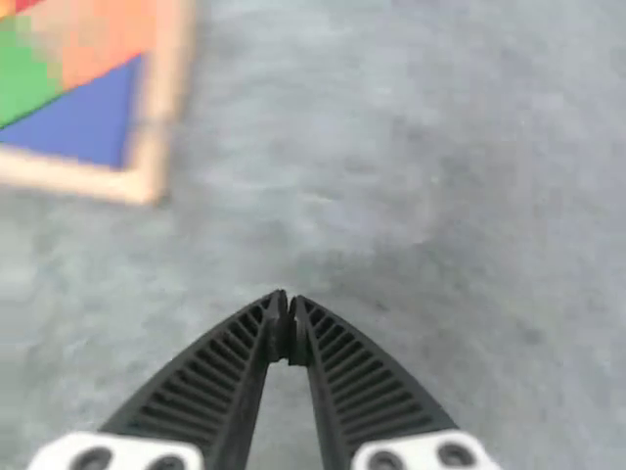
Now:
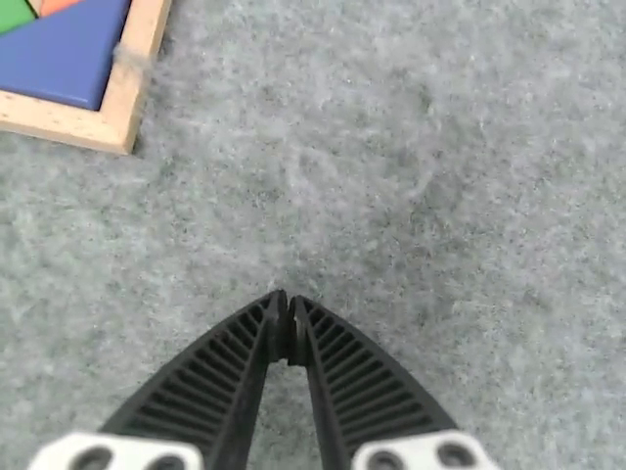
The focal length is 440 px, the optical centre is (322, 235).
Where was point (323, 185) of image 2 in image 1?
[329, 227]
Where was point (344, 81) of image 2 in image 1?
[348, 129]
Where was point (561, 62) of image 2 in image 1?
[558, 96]
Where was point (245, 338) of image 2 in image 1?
on the gripper
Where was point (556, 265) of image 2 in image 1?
[549, 295]
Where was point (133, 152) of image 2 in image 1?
[161, 204]
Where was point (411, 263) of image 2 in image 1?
[411, 297]
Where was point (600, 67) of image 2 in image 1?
[597, 98]
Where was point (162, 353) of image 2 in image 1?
hidden
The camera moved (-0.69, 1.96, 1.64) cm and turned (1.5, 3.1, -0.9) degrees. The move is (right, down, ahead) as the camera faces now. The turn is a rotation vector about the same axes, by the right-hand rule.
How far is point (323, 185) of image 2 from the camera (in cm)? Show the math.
In image 1: (329, 227)
Lens distortion: small
With the camera's turn undone = (329, 227) rotated by (-1.5, -3.1, 0.9) degrees = (305, 238)
Disparity in y = 238 - 185 = 53 px
Pixels from centre = 238 - 235 = 3 px
Depth = (focal length × move down - pixels from centre × move ahead) / disparity = (440 × 1.96 - 3 × 1.64) / 53 = (862.4 - 4.92) / 53 = 857.48 / 53 = 16.2 cm
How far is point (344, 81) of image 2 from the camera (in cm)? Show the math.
In image 1: (348, 129)
Lens distortion: small
With the camera's turn undone = (348, 129) rotated by (-1.5, -3.1, 0.9) degrees = (326, 142)
Disparity in y = 142 - 81 = 61 px
Pixels from centre = 142 - 235 = -93 px
Depth = (focal length × move down - pixels from centre × move ahead) / disparity = (440 × 1.96 - (-93) × 1.64) / 61 = (862.4 - (-152.52)) / 61 = 1014.92 / 61 = 16.6 cm
